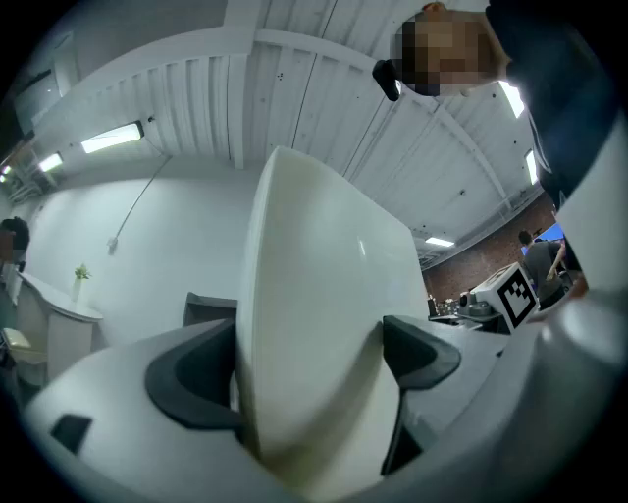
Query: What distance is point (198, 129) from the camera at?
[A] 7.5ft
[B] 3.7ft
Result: B
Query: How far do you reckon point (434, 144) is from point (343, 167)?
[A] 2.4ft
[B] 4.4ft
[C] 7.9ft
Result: B
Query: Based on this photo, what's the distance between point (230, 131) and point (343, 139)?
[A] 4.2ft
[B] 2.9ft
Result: A
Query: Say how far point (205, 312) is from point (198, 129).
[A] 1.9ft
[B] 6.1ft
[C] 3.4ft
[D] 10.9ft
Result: B
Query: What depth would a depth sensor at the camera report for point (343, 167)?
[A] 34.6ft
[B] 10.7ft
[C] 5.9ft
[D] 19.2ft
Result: C
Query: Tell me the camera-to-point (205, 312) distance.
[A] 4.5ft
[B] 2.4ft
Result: B
